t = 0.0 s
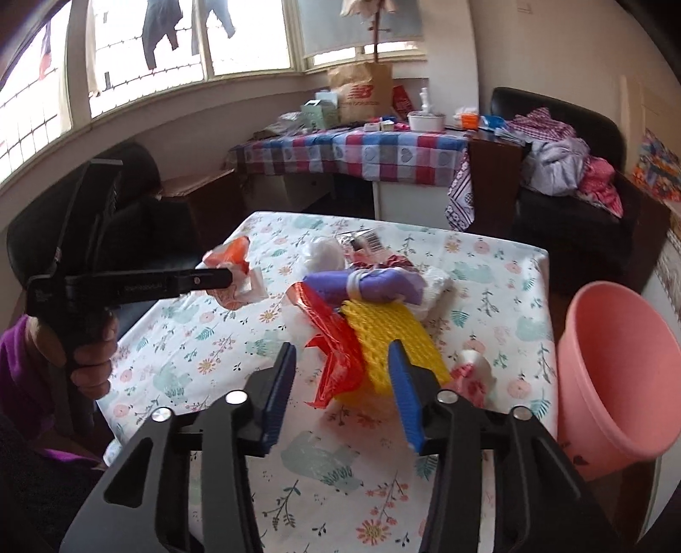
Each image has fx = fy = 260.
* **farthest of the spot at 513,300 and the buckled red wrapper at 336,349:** the spot at 513,300
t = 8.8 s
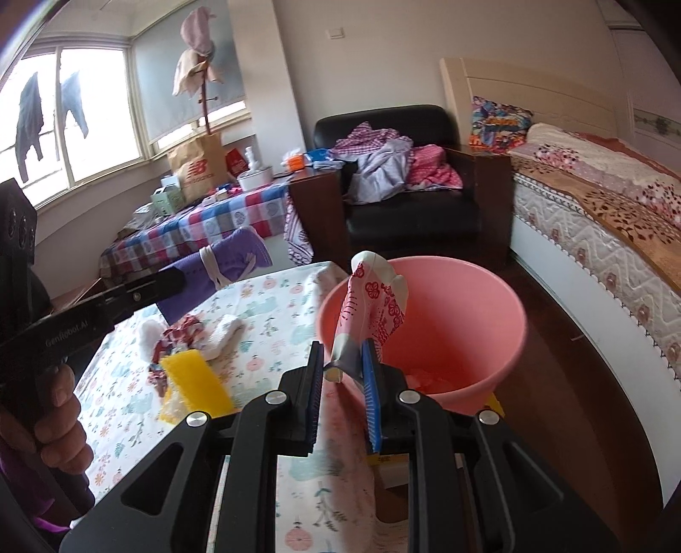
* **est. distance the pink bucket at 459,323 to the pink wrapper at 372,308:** 24.6cm
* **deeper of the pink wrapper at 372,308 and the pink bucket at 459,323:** the pink bucket
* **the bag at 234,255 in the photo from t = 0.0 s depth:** 23.3cm
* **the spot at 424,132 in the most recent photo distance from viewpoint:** 123.8cm
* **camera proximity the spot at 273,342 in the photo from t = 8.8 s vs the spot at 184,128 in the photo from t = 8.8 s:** the spot at 273,342 in the photo from t = 8.8 s
